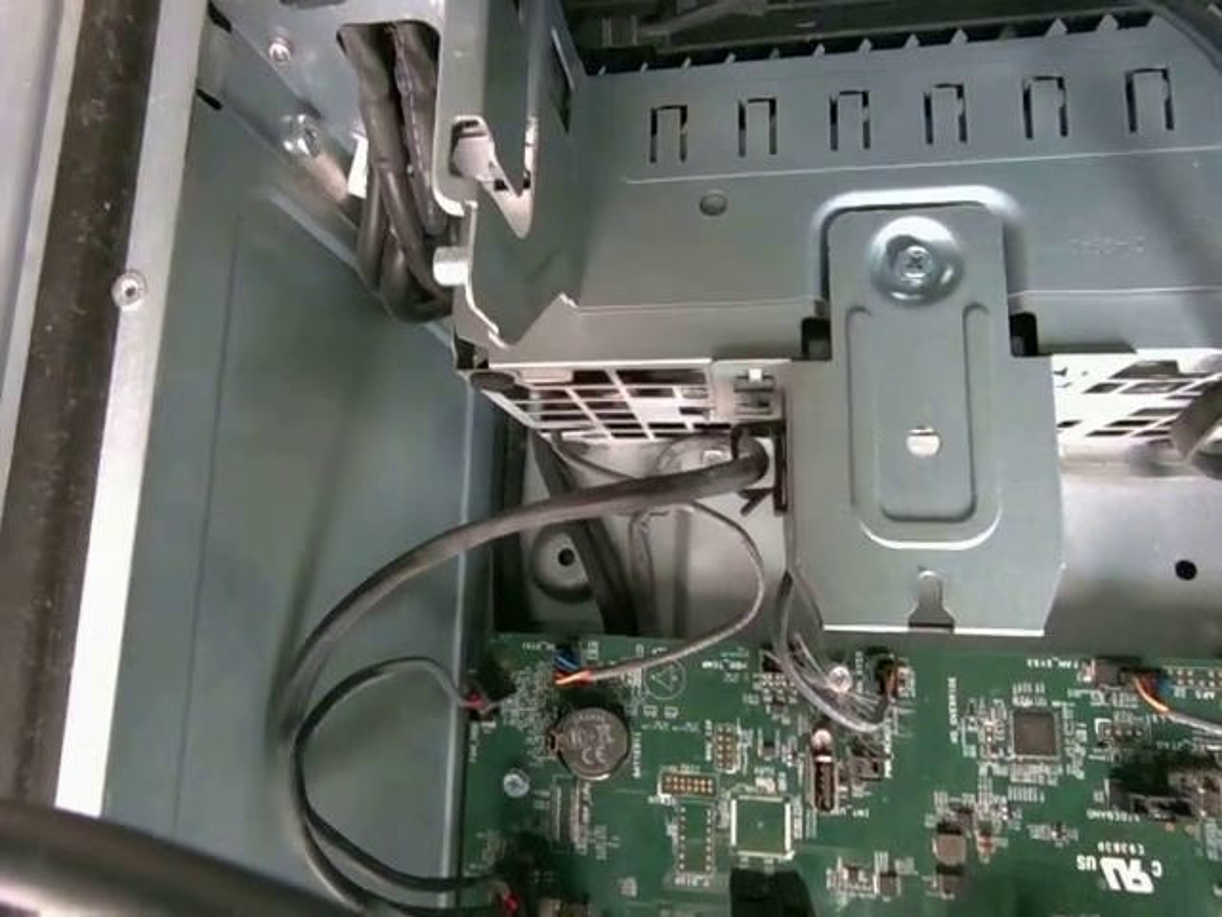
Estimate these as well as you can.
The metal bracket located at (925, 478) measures 0.049 m across.
